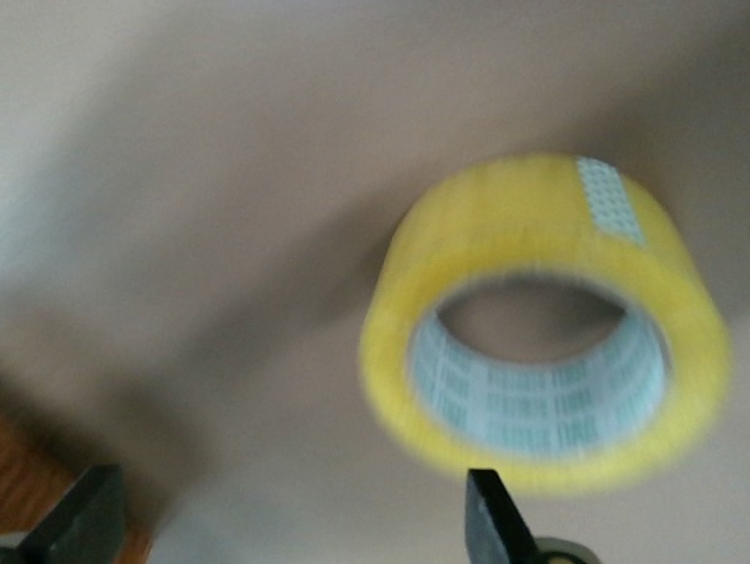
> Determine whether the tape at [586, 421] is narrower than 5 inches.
yep
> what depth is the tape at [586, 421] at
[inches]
8.2
